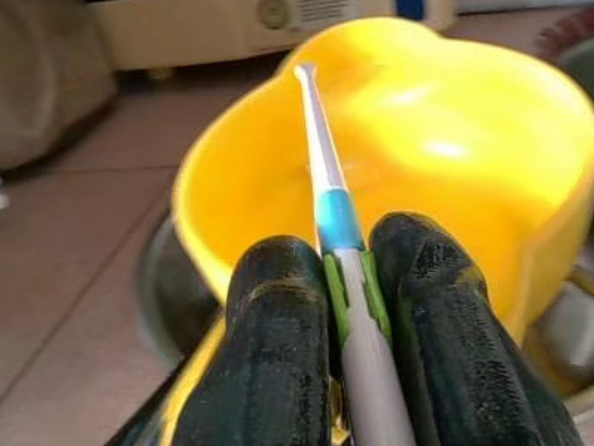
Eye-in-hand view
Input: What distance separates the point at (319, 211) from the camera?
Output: Looks like 110 millimeters.
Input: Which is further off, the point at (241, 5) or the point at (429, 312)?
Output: The more distant is the point at (241, 5).
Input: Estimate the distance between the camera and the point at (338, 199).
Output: The depth is 111 millimeters.
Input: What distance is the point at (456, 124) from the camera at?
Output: I'd say 197 millimeters.
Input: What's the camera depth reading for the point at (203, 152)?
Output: 175 millimeters or so.
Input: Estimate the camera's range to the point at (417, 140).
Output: 204 millimeters, roughly.
